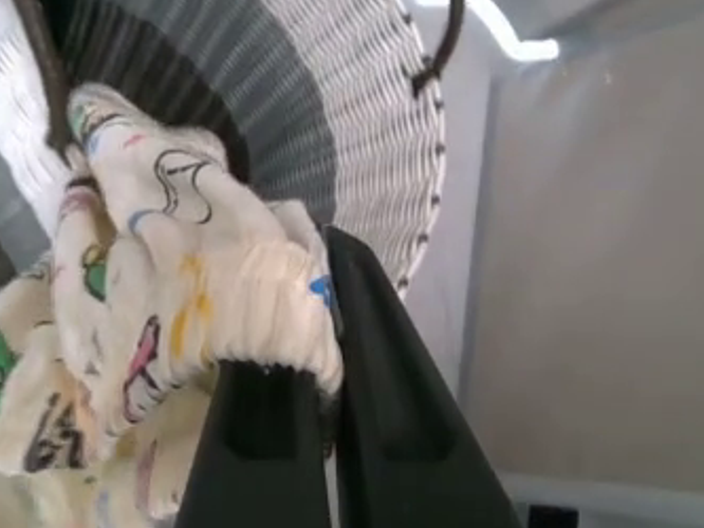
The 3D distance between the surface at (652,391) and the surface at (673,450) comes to 3.3 in.
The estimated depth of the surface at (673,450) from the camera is 37.9 in.
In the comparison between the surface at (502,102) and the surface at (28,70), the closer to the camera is the surface at (28,70).
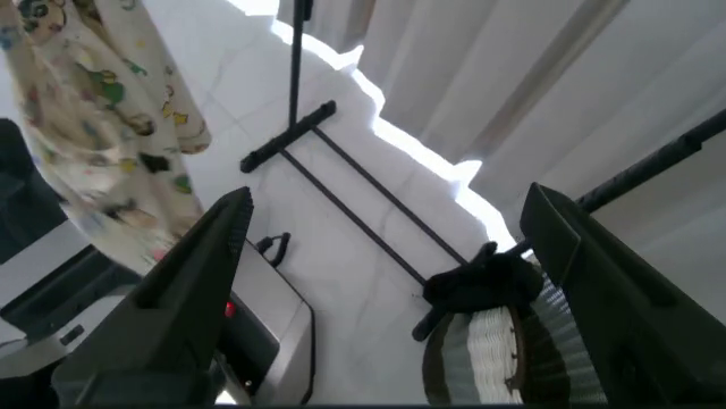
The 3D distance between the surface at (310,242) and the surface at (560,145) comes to 29.8 in.
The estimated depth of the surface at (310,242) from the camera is 42.6 in.
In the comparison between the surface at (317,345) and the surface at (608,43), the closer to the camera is the surface at (608,43).
